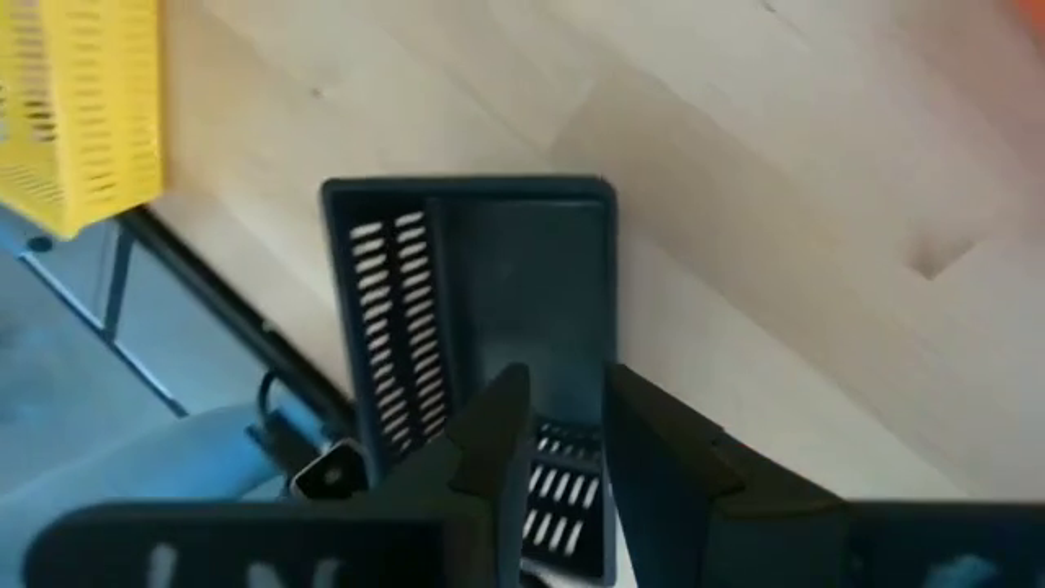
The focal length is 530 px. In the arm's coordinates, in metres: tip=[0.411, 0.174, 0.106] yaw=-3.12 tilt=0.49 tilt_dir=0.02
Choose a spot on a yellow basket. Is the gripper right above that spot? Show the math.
Yellow basket: at (82, 172)
Going straight down, the gripper lands at: (687, 251)
Error right in the picture ≈ -0.291 m
Error up in the picture ≈ 0.020 m
Picture right, in the arm's axes = (cos(yaw), sin(yaw)) = (cos(-3.12), sin(-3.12)) = (-1.000, -0.022)
Picture up, in the arm's axes = (-sin(yaw), cos(yaw)) = (0.022, -1.000)
Move = error right * picture right + error up * picture up = -0.291 * (-1.000, -0.022) + 0.020 * (0.022, -1.000) = (0.291, -0.014) m
Target = tip + move = (0.411, 0.174) + (0.291, -0.014) = (0.702, 0.160) m
Distance to move = sqrt(0.291^2 + (-0.014)^2) = 0.291 m
Lined up (within 0.02 m)? 0.291 >= 0.02, so no
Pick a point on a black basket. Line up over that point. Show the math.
Black basket: at (477, 255)
Going straight down, the gripper lands at: (687, 251)
Error right in the picture ≈ -0.091 m
Error up in the picture ≈ -0.013 m
Picture right, in the arm's axes = (cos(yaw), sin(yaw)) = (cos(-3.12), sin(-3.12)) = (-1.000, -0.022)
Picture up, in the arm's axes = (-sin(yaw), cos(yaw)) = (0.022, -1.000)
Move = error right * picture right + error up * picture up = -0.091 * (-1.000, -0.022) + (-0.013) * (0.022, -1.000) = (0.091, 0.015) m
Target = tip + move = (0.411, 0.174) + (0.091, 0.015) = (0.502, 0.189) m
Distance to move = sqrt(0.091^2 + 0.015^2) = 0.092 m
Lined up before the move (within 0.02 m)? 0.092 >= 0.02, so no
